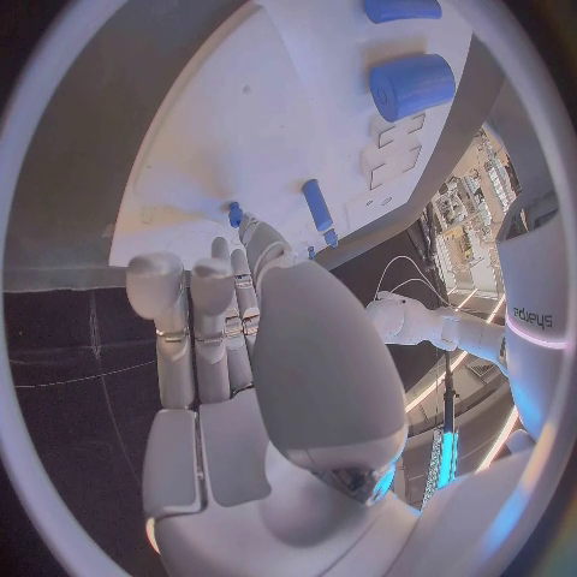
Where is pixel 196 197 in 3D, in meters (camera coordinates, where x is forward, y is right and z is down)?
(0.123, -0.076, -0.063)

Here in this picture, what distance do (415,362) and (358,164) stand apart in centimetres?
104.5

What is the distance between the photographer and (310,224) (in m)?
0.25

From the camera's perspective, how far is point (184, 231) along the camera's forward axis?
0.15 meters

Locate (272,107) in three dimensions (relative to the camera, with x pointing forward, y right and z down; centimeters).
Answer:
(8.0, -0.7, -9.3)

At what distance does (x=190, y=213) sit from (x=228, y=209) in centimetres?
3.9

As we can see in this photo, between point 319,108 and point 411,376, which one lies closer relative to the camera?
point 319,108

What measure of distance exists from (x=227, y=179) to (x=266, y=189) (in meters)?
0.04

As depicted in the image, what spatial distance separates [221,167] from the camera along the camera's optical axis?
0.11 metres

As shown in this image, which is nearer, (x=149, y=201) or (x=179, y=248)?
(x=149, y=201)

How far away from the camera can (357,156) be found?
142mm

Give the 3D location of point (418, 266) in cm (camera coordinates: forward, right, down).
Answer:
(63.4, 66.6, -8.4)

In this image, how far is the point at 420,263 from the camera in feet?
2.07

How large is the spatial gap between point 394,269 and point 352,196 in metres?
0.65

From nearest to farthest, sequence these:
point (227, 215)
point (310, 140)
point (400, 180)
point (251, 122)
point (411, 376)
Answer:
point (251, 122) → point (310, 140) → point (227, 215) → point (400, 180) → point (411, 376)

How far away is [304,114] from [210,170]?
7.7 centimetres

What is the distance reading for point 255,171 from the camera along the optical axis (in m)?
0.12

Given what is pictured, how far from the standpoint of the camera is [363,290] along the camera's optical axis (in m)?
0.75

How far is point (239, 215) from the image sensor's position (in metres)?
0.13

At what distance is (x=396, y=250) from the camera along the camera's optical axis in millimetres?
672

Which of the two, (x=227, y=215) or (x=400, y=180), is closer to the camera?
(x=227, y=215)

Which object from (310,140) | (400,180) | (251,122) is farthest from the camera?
(400,180)

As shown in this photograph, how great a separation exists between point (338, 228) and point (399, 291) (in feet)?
1.99
